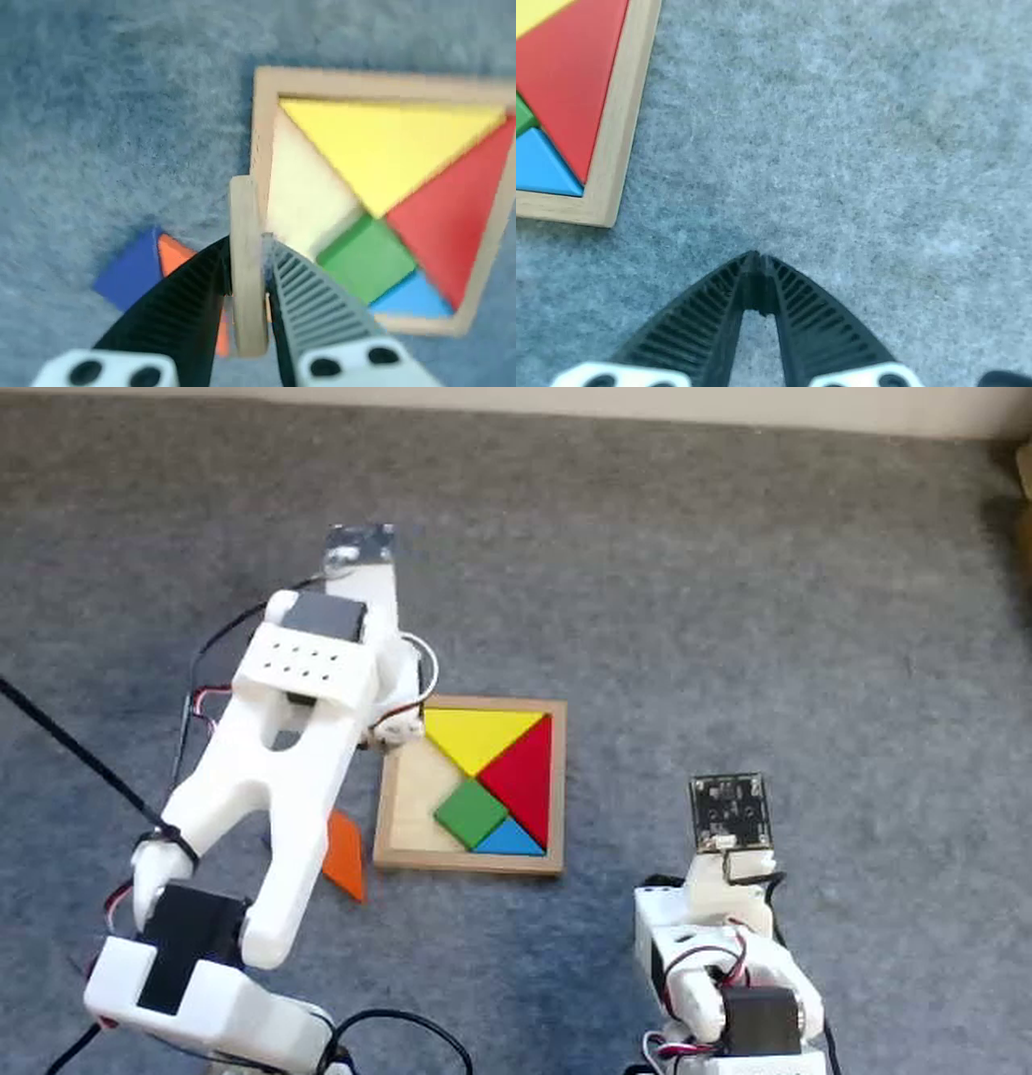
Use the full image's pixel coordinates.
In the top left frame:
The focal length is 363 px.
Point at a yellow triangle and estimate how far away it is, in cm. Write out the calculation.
Location: (387, 145)
Opposite edges: (389, 209), (392, 102)
Apparent size = sqrt((392 - 389)**2 + (209 - 102)**2) = 107 px
Real size ~ 4.6 cm
Distance = focal length * real size / apparent size = 363 * 4.6 / 107 = 15.6 cm
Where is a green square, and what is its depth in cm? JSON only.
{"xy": [368, 258], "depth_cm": 17.3}
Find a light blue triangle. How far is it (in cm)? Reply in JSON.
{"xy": [411, 294], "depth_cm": 17.9}
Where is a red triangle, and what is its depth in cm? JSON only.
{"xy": [451, 217], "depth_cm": 16.5}
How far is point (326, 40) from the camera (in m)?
0.150
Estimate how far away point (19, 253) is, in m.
0.181
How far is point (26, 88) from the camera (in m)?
0.156
